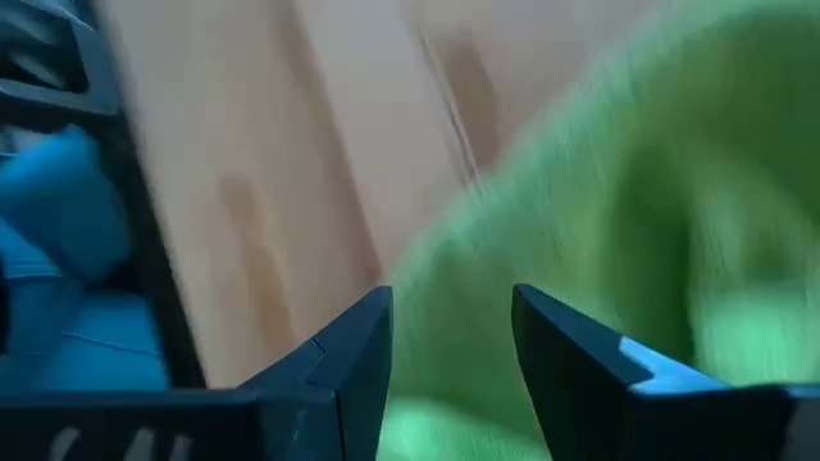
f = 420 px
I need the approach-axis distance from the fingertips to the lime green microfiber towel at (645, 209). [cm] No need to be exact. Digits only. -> 2
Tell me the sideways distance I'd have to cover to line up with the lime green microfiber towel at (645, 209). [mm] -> 58 right
